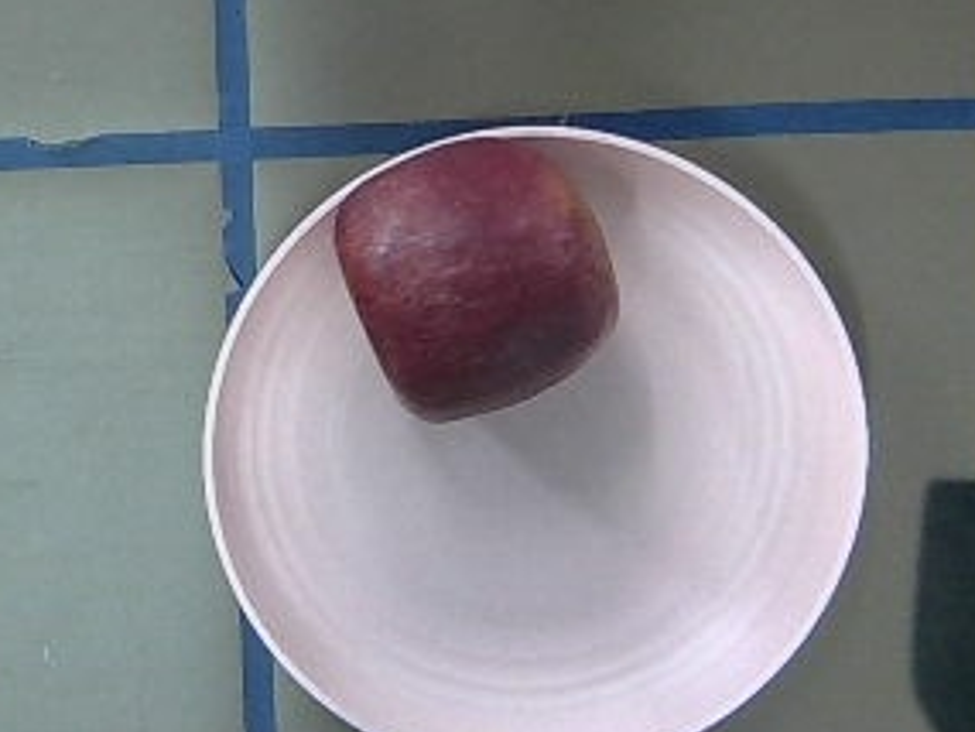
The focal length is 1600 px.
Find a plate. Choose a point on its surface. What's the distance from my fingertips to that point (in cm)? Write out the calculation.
Where the fingertips would meet: at (433, 529), depth ≈ 15.9 cm
Plate: at (552, 583), depth ≈ 50.3 cm
Forward = object depth - fingertip depth = 50.3 - 15.9 = 34.4 cm
Right of the fingertips ≈ 6.2 cm
Down from the fingertips ≈ 10.1 cm
Straight-line distance = sqrt(forward^2 + right^2 + down^2) = sqrt(34.4^2 + 6.2^2 + 10.1^2) = 36.4 cm
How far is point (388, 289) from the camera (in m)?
0.422
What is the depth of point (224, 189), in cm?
49.7
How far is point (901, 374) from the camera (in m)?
0.502
